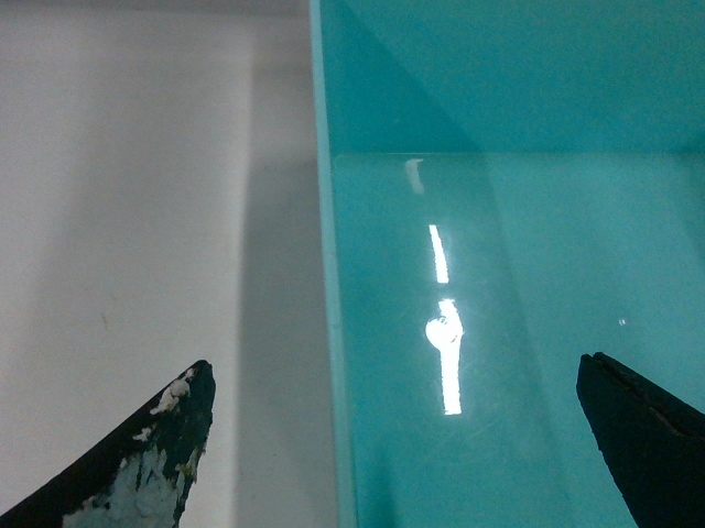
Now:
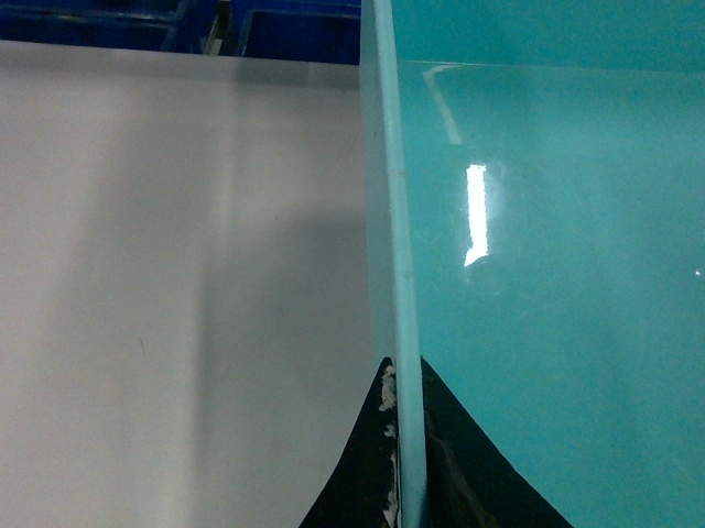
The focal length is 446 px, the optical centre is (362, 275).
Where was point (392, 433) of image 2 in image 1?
on the gripper
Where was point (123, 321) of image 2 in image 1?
[102, 290]
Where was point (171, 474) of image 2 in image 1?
hidden
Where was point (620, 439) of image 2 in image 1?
out of view
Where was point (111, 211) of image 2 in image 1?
[87, 162]
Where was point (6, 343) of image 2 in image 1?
out of view
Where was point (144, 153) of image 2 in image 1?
[126, 95]
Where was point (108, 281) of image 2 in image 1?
[83, 242]
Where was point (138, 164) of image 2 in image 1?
[118, 107]
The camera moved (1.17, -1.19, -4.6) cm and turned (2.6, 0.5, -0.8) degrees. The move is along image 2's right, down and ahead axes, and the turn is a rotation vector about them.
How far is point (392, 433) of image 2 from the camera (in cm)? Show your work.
Match in image 1: it moves with the camera, so can't triangulate
Depth by eye: about 7.2 cm
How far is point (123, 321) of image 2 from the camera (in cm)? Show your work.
Match in image 1: (102, 290)
Lens distortion: small
With the camera's turn undone = (102, 290) rotated by (-2.6, -0.5, 0.8) degrees = (96, 307)
Parallax in x = 96 - 123 = -27 px
Pixels from centre = 96 - 362 = -266 px
Depth = (focal length * move right - pixels from centre * move ahead) / parallax = (446 * 1.17 - (-266) * (-4.6)) / (-27) = (521.82 - 1223.6) / (-27) = -701.78 / (-27) = 26.0 cm
